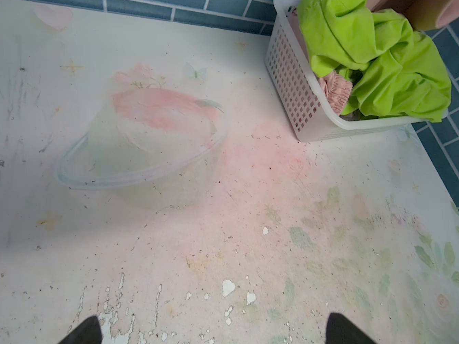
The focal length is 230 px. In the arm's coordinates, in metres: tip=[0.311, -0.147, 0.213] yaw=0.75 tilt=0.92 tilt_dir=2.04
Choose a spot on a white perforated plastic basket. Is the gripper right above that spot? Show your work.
White perforated plastic basket: at (315, 122)
Going straight down, the gripper lands at: (149, 307)
Gap right in the picture ≈ 0.237 m
Gap up in the picture ≈ 0.259 m
Picture right, in the arm's axes = (cos(yaw), sin(yaw)) = (cos(0.75), sin(0.75)) = (0.732, 0.682)
Picture up, in the arm's axes = (-sin(yaw), cos(yaw)) = (-0.682, 0.732)
Move = gap right × picture right + gap up × picture up = 0.237 × (0.732, 0.682) + 0.259 × (-0.682, 0.732) = (-0.003, 0.351) m
Goal = tip + move = (0.311, -0.147) + (-0.003, 0.351) = (0.308, 0.204) m
Length of the move = √((-0.003)² + 0.351²) = 0.351 m
Lined up (within 0.02 m)? 0.351 ≥ 0.02, so no
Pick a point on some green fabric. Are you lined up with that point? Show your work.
Green fabric: at (361, 43)
Going straight down, the gripper lands at: (149, 307)
Gap right in the picture ≈ 0.232 m
Gap up in the picture ≈ 0.308 m
Picture right, in the arm's axes = (cos(yaw), sin(yaw)) = (cos(0.75), sin(0.75)) = (0.732, 0.682)
Picture up, in the arm's axes = (-sin(yaw), cos(yaw)) = (-0.682, 0.732)
Move = gap right × picture right + gap up × picture up = 0.232 × (0.732, 0.682) + 0.308 × (-0.682, 0.732) = (-0.040, 0.384) m
Goal = tip + move = (0.311, -0.147) + (-0.040, 0.384) = (0.271, 0.237) m
Length of the move = √((-0.040)² + 0.384²) = 0.386 m
Lined up (within 0.02 m)? 0.386 ≥ 0.02, so no
